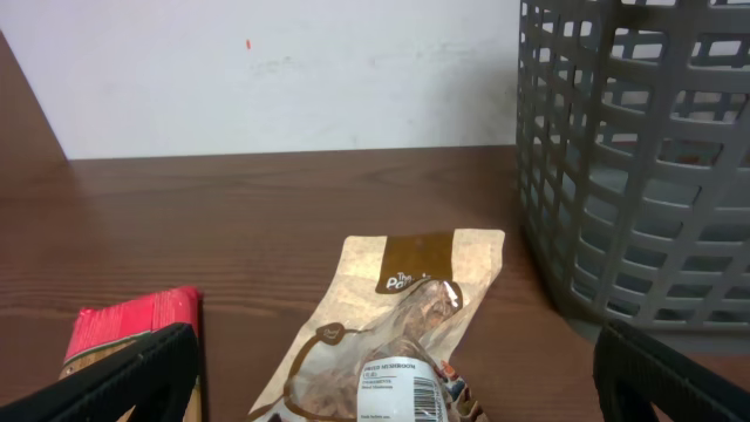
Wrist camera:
In the left-right direction, the barcode label at [425, 388] is displaced from the claw by 27 mm right.
Relative to where the jaws point in the wrist view, the brown packet at [363, 371] is 111 mm down.
In the pointing direction, the distance still to close between the jaws and the barcode label at [425, 388] is 73 mm.
The left-right offset of the brown packet at [363, 371] with respect to the end effector is 8 mm left.
In camera coordinates, the brown packet at [363, 371] has a depth of 224 mm.
